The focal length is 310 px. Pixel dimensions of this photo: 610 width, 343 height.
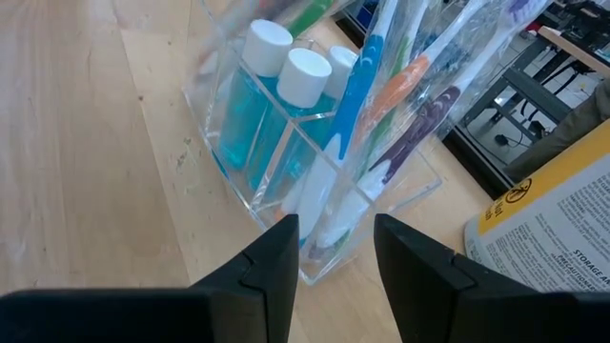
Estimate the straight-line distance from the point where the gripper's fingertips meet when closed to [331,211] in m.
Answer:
0.030

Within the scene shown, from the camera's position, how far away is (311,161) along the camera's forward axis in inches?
5.52

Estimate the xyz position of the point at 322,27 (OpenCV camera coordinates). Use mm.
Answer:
(24, -213, 447)

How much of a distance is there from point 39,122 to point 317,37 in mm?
330

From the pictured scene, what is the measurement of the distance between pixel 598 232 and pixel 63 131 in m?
0.309

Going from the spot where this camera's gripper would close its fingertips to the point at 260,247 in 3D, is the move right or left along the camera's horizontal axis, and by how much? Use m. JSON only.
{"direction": "left", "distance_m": 0.022}

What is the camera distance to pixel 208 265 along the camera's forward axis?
162 millimetres

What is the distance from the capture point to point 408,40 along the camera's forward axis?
0.441 feet

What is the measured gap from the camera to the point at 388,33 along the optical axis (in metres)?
0.133

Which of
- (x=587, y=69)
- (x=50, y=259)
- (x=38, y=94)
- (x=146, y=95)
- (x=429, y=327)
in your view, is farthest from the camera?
(x=587, y=69)

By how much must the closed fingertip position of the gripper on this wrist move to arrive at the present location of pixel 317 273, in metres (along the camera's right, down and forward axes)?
(-0.004, 0.037, 0.061)

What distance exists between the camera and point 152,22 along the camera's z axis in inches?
11.35

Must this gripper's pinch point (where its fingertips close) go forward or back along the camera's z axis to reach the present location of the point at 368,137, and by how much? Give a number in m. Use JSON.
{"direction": "forward", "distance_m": 0.034}

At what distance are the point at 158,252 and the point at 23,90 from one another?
13.8 centimetres

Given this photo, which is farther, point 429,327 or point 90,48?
point 90,48

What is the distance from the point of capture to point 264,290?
5.7cm

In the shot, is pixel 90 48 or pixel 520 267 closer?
pixel 520 267

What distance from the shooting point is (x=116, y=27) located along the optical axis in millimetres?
263

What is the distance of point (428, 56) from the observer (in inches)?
5.43

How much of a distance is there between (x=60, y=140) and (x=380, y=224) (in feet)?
0.612

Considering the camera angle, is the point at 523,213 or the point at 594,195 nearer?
the point at 594,195

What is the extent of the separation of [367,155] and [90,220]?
5.59 inches

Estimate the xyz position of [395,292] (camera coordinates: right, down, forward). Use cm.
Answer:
(2.5, 3.4, 8.6)

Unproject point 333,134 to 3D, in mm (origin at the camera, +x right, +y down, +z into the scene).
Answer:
(12, -18, 142)

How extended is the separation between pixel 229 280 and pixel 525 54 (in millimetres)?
2658

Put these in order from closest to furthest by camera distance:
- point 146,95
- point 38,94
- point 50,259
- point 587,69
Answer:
1. point 50,259
2. point 38,94
3. point 146,95
4. point 587,69

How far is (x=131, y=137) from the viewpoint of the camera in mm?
195
